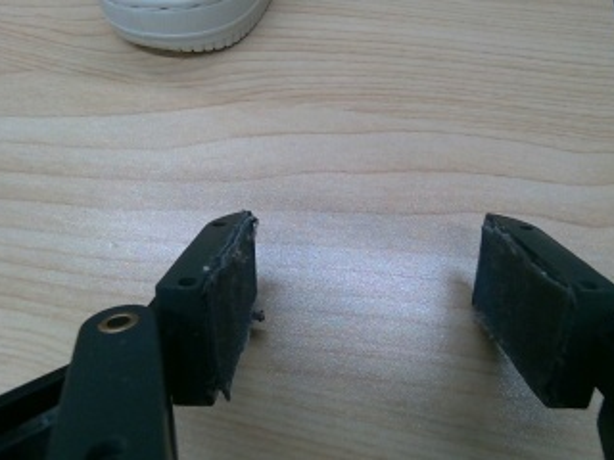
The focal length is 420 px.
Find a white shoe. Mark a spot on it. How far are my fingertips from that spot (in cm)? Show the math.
Where the fingertips would meet: pixel (366, 254), depth ≈ 11.2 cm
White shoe: pixel (165, 23), depth ≈ 13.8 cm
Forward = object depth - fingertip depth = 13.8 - 11.2 = 2.6 cm
Right of the fingertips ≈ -6.4 cm
Down from the fingertips ≈ -7.5 cm
Straight-line distance = √(forward² + right² + down²) = √(2.6² + (-6.4)² + (-7.5)²) = 10.2 cm
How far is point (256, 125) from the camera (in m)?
0.135
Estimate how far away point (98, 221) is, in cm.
11.7
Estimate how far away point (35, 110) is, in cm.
13.8
